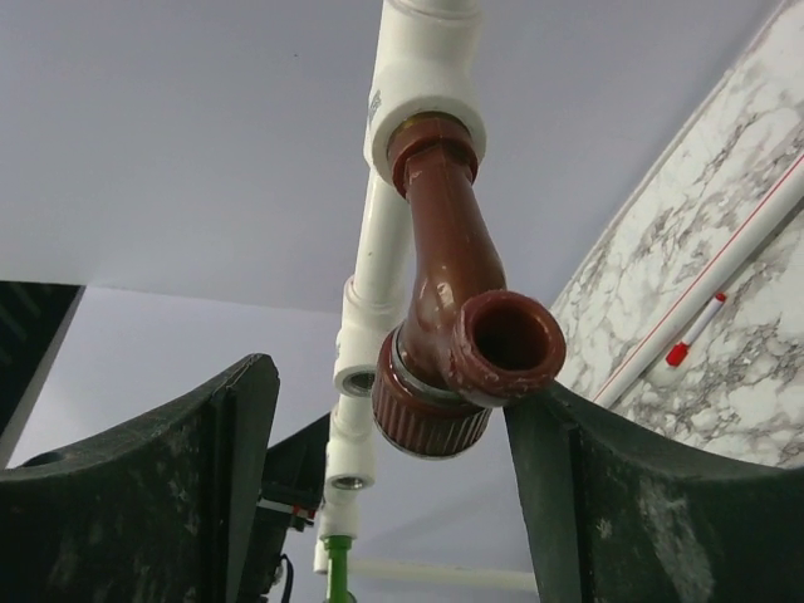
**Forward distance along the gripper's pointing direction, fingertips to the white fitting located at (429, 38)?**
Approximately 4.1 in.

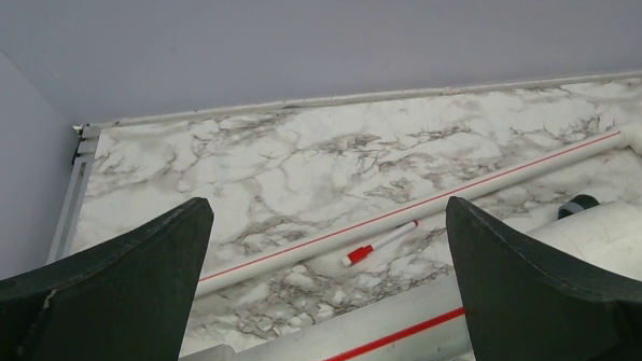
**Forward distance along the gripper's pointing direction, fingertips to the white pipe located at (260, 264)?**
Approximately 6.0 in.

